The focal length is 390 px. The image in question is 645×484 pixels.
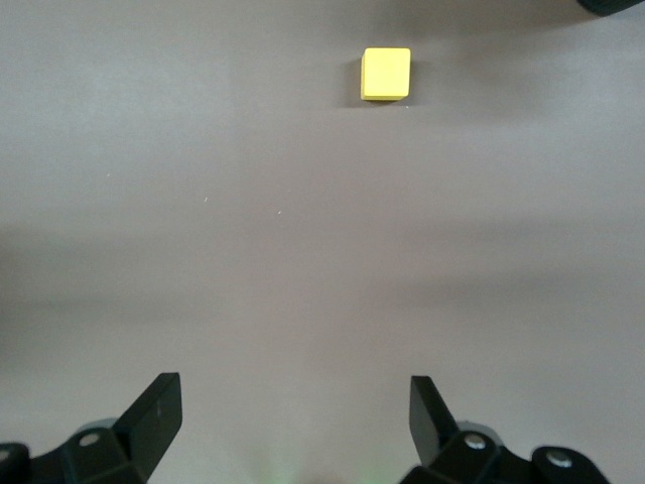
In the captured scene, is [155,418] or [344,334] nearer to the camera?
[155,418]

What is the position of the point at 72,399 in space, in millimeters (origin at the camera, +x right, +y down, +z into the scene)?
(-385, 237, 587)

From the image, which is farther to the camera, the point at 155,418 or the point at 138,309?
the point at 138,309

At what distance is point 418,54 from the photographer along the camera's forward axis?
0.47m

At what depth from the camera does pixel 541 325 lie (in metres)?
0.55

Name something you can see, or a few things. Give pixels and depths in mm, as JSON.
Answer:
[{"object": "table", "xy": [292, 416], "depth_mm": 589}]

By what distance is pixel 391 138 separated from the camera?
492 mm

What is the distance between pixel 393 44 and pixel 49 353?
2.098 feet

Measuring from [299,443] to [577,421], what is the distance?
424 millimetres

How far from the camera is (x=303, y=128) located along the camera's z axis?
0.49 meters

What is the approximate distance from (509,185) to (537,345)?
0.24 meters

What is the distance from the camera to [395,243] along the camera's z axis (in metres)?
0.52

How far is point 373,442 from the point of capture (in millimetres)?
598

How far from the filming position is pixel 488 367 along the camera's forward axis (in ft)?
1.85

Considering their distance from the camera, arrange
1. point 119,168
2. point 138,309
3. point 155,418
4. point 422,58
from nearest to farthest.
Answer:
point 155,418 < point 422,58 < point 119,168 < point 138,309

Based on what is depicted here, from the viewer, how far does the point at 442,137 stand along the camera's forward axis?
49.1cm

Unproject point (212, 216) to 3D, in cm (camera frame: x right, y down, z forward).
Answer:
(-15.0, -3.6, 51.8)

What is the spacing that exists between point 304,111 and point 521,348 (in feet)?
1.47
